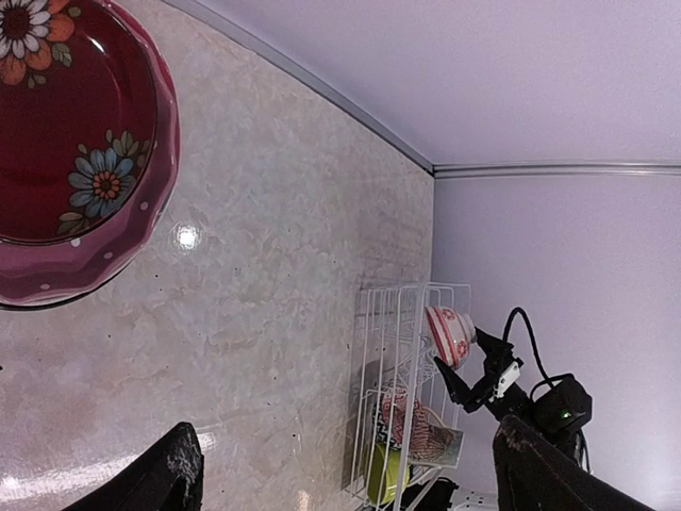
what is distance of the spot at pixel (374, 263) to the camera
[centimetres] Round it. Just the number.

63

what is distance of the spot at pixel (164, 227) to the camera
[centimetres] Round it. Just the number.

30

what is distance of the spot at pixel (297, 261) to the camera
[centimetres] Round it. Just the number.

46

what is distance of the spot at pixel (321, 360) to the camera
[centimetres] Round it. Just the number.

51

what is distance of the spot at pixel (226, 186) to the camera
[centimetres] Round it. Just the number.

36

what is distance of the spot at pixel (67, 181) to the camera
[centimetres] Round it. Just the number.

18

